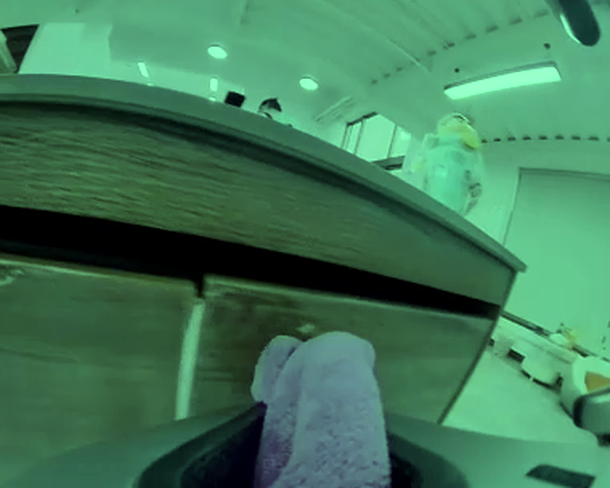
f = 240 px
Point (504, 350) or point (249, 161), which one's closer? Point (249, 161).
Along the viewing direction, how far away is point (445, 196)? ~34.9 cm.
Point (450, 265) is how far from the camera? ~20.9 cm.
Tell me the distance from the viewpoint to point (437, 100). ~284.5 cm.
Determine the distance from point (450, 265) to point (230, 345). ~20.0 cm.
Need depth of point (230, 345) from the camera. ~14.1 cm.
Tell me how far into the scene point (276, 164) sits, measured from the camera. ~12.8 cm.
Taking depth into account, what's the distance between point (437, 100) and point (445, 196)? ~344.8 cm.
